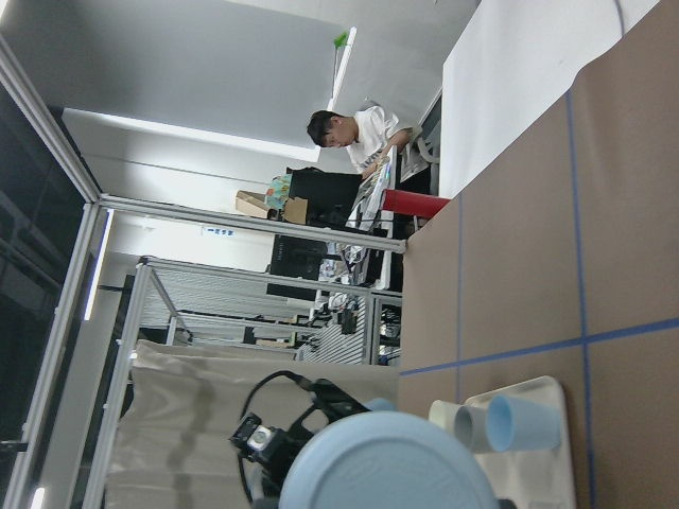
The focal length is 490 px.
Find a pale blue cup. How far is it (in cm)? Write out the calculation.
Location: (520, 424)
Endpoints: (486, 423), (560, 423)
Apparent span = 560 - 486 = 74 px
Real span ≈ 8.8 cm
Depth = focal length * real span / apparent span = 490 * 8.8 / 74 = 58.3 cm
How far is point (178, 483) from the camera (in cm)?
135.5
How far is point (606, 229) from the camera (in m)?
0.595
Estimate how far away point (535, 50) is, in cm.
104.2
